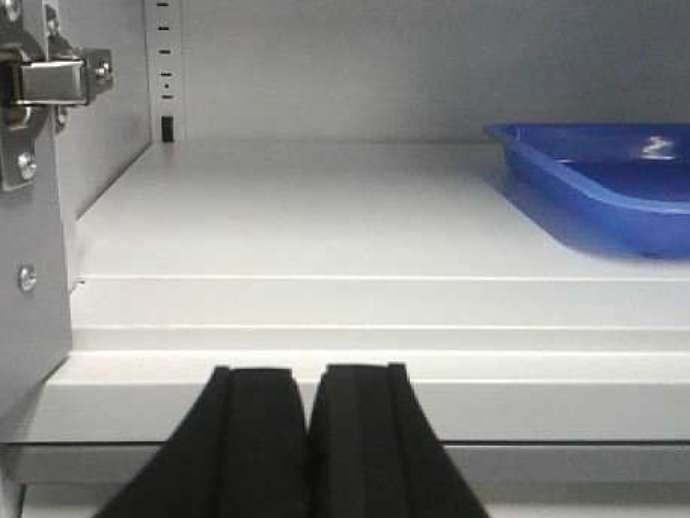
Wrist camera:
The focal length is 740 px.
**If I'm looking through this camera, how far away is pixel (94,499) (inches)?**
11.2in

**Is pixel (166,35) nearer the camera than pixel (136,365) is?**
no

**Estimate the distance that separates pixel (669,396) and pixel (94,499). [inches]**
8.5in

